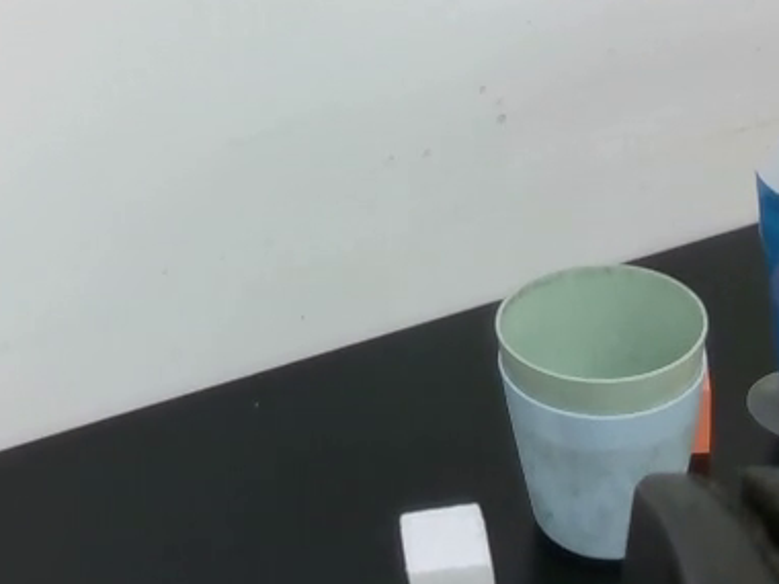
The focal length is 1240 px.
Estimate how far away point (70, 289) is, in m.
0.64
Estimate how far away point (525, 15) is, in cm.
63.6
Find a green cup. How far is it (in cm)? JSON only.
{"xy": [597, 341], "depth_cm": 53.3}
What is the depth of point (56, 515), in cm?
61.4
